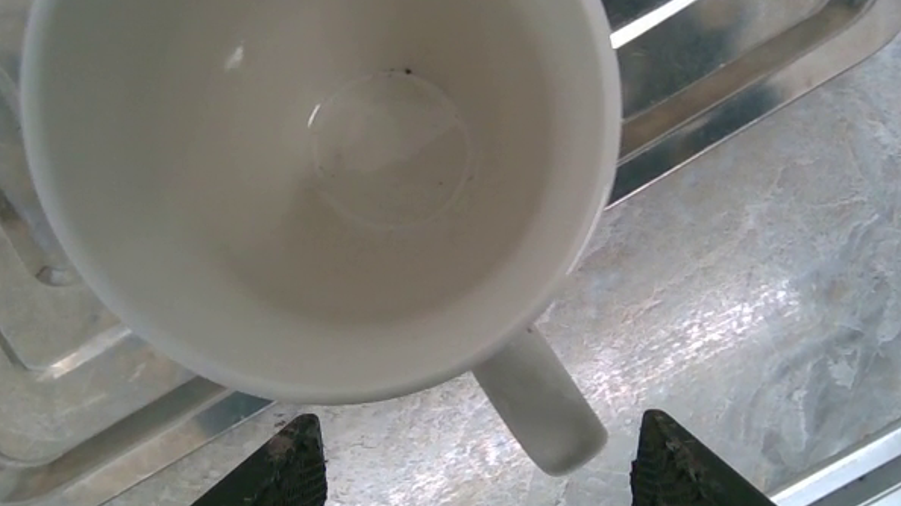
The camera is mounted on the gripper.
[request] Should someone push the white cup @ (313, 126) leftward, as the camera sees it, to bring it within the gripper's reach?
[reply] no
[request] If the image were rotated by two quarter turns, would the white cup @ (313, 126) sit on the right or left?
[reply] right
